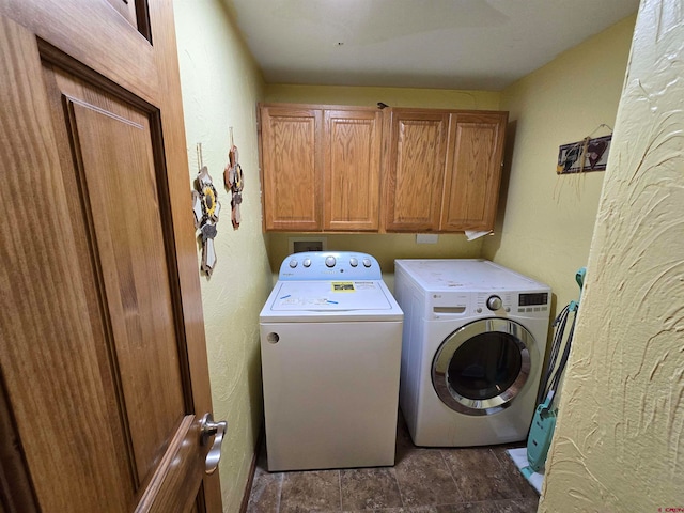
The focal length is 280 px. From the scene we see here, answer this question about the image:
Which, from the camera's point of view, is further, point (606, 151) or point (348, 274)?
point (348, 274)

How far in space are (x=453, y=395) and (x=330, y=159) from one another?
1.54 m

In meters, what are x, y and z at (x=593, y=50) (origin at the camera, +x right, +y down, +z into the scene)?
(1.17, -0.95, 1.32)

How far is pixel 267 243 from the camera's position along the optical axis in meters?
2.05

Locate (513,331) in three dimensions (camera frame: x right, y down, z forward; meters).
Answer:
(0.92, 0.40, 1.53)

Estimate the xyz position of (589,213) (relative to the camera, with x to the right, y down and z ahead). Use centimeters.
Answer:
(117, -21, 135)

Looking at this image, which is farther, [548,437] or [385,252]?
[385,252]

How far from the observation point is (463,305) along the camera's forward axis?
1.47 m

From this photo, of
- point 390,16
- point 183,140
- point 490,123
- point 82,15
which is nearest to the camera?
point 82,15

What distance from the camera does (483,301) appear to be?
1.48 m

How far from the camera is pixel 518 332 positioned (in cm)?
153

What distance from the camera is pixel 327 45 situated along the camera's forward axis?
4.69 ft

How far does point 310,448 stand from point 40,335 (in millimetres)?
1575

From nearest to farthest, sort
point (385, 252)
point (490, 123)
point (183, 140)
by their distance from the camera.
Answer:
point (183, 140), point (490, 123), point (385, 252)

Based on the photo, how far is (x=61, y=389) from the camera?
0.29 meters

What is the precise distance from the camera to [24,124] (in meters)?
0.26

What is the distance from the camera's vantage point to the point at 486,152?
5.89 feet

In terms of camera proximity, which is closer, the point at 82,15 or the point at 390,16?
the point at 82,15

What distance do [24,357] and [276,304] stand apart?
122 cm

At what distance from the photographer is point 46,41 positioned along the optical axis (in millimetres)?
278

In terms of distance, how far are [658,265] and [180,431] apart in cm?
87

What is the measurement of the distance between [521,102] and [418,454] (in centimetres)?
225

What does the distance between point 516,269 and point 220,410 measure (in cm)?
185
